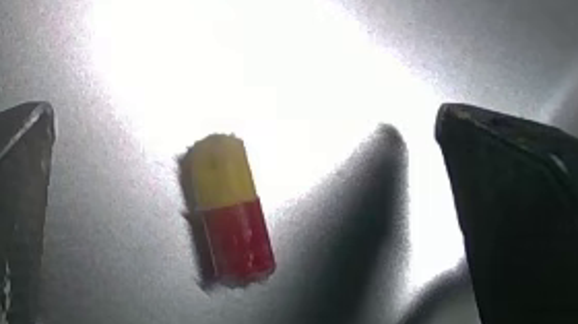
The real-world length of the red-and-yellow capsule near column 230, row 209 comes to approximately 1.9 cm.
